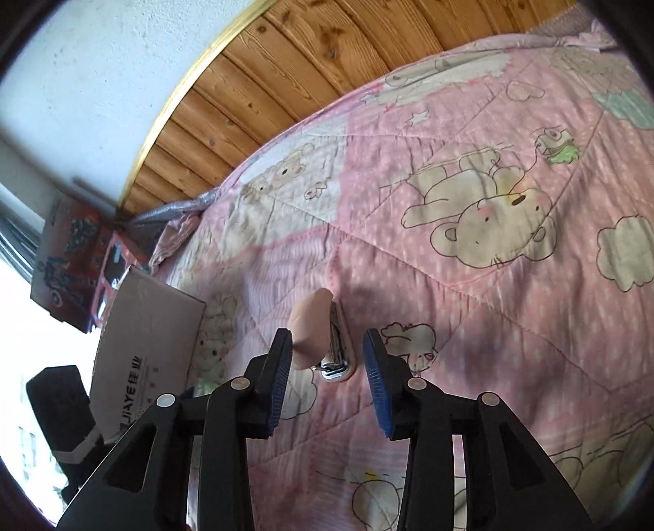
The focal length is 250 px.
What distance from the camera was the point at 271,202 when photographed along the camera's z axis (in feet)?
1.075

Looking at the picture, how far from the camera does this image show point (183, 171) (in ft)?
1.609

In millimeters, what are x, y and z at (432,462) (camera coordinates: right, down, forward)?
(27, 48, 45)

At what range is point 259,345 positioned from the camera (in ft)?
0.691

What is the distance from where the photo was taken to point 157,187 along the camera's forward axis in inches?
21.25

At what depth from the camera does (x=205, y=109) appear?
352mm

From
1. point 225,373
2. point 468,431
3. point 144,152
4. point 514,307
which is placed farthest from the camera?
point 144,152

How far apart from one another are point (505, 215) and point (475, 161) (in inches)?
2.27

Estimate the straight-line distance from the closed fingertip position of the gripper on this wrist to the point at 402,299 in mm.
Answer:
54

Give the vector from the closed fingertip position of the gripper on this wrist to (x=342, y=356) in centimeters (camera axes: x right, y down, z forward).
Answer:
(1.1, 1.7, 2.0)

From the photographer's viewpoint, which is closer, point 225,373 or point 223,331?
point 225,373

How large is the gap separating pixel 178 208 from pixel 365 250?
588mm

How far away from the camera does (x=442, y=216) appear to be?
153 millimetres

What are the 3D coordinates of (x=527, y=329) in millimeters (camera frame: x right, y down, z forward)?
(98, 28, 89)

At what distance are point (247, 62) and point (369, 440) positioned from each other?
0.469 m

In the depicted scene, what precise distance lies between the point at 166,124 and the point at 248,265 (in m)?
0.380

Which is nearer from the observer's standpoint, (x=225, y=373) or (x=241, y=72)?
(x=225, y=373)

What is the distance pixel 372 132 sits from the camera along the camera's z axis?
257 millimetres

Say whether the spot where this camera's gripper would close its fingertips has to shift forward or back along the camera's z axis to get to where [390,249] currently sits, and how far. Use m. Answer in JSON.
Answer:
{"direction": "forward", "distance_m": 0.041}

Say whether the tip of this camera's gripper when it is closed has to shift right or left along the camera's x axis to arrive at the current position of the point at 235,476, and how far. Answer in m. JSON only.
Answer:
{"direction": "left", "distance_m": 0.022}

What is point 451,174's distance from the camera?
162 mm

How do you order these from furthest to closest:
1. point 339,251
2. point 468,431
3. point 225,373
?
1. point 225,373
2. point 339,251
3. point 468,431

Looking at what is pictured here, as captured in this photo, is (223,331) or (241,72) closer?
(223,331)

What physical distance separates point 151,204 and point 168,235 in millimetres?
169

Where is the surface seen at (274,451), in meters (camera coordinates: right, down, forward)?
(-0.036, 0.133, 0.147)

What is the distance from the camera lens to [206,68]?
27.9cm

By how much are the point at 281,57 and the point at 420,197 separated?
31.1cm
